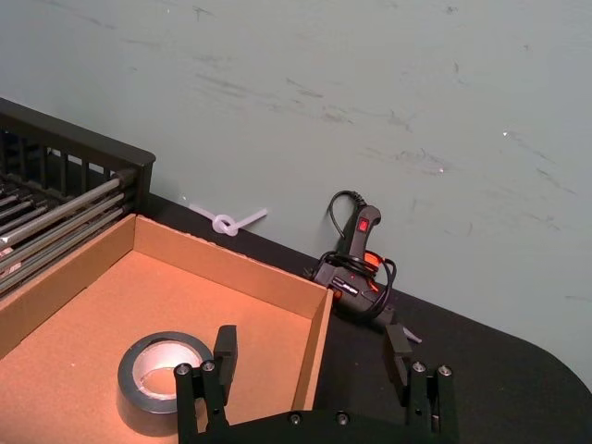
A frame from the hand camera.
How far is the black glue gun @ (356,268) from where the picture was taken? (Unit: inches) 13.6
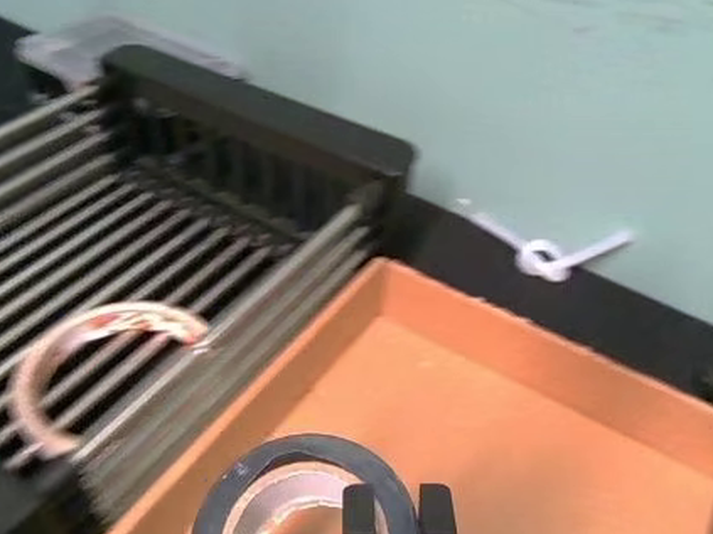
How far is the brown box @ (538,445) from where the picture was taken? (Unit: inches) 12.1
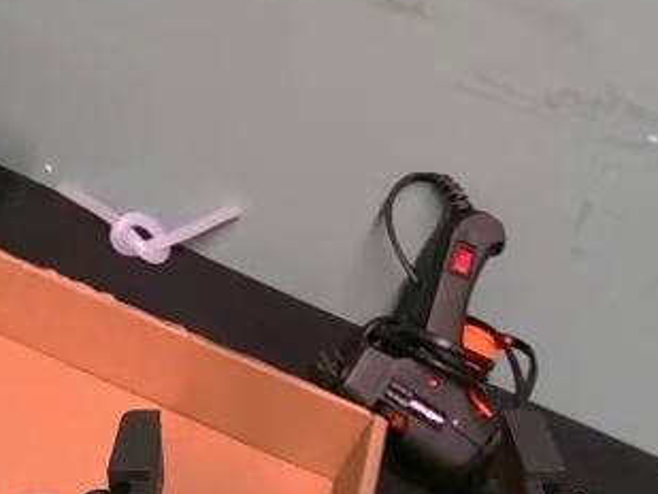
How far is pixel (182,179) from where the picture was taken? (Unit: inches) 16.5
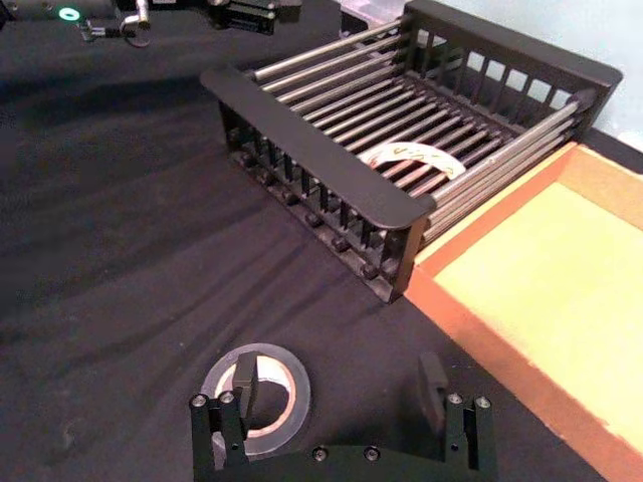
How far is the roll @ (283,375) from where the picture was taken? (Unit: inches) 8.9
